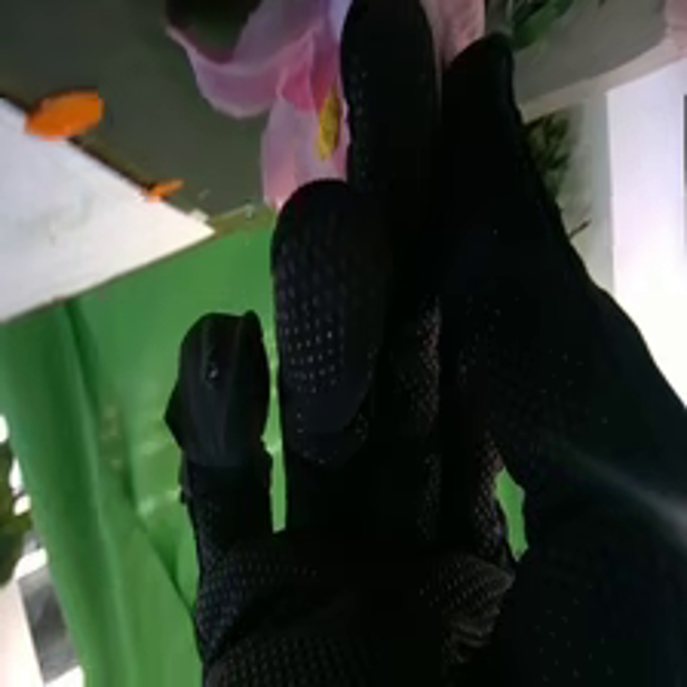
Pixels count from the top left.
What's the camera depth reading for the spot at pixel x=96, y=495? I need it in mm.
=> Roughly 1118 mm from the viewpoint.
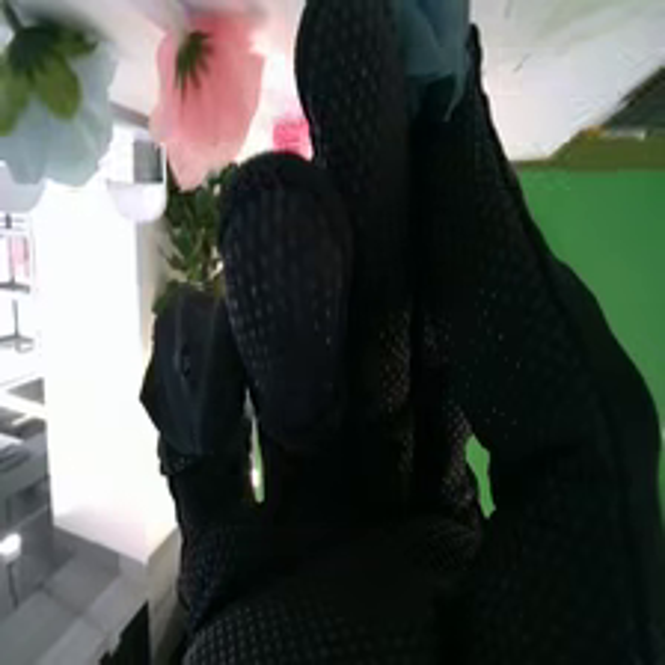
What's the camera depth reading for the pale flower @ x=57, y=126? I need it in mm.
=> Roughly 134 mm from the viewpoint.
